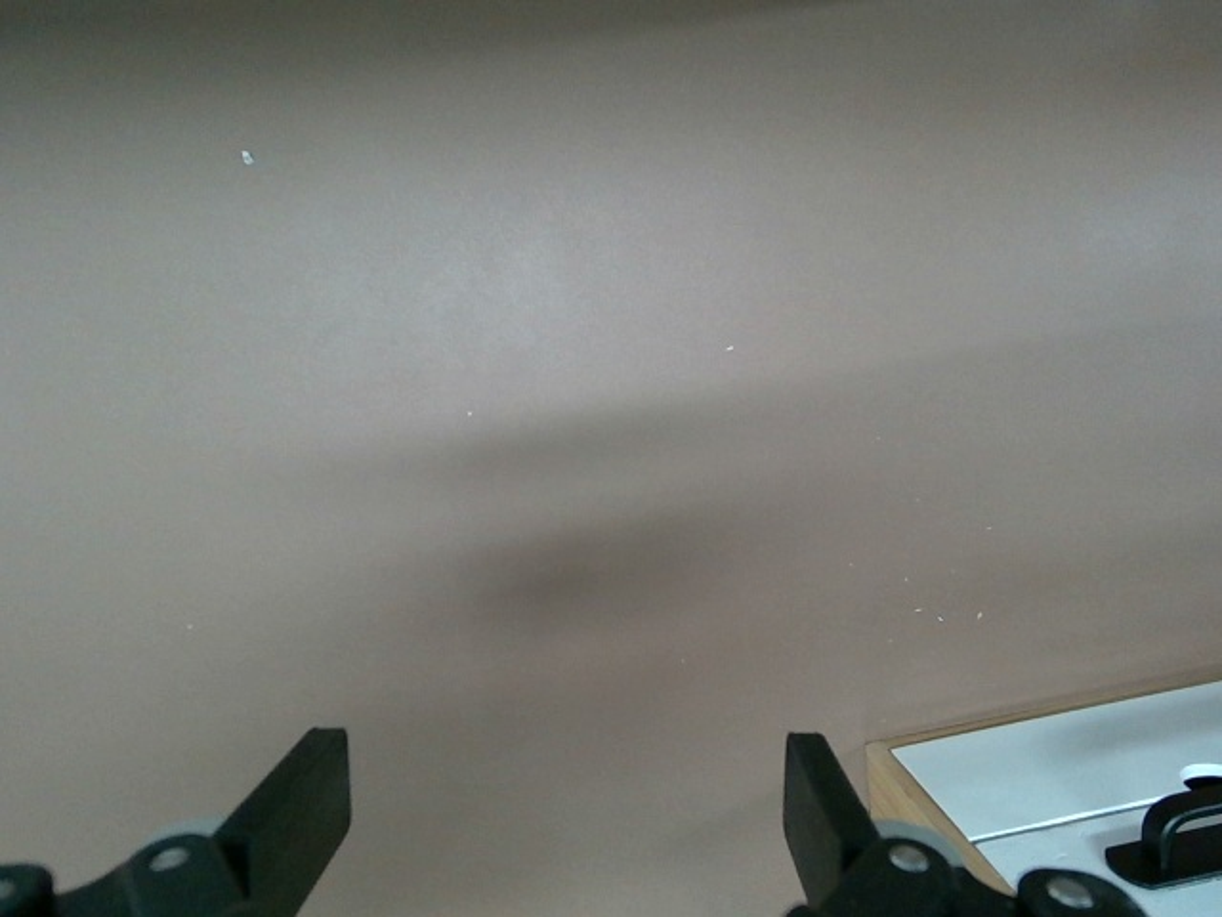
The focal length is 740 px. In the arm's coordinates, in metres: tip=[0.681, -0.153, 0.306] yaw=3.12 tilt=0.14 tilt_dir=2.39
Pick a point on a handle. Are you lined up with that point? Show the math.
Handle: pixel (1182, 841)
Going straight down, the gripper lands at: (548, 478)
Error right in the image ≈ 0.332 m
Error up in the image ≈ -0.187 m
Image right, in the arm's axes = (cos(yaw), sin(yaw)) = (cos(3.12), sin(3.12)) = (-1.000, 0.022)
Image up, in the arm's axes = (-sin(yaw), cos(yaw)) = (-0.022, -1.000)
Move = error right × image right + error up × image up = 0.332 × (-1.000, 0.022) + (-0.187) × (-0.022, -1.000) = (-0.328, 0.194) m
New position = tip + move = (0.681, -0.153) + (-0.328, 0.194) = (0.353, 0.041) m
Distance to move = √((-0.328)² + 0.194²) = 0.381 m
Lined up (within 0.02 m)? 0.381 ≥ 0.02, so no
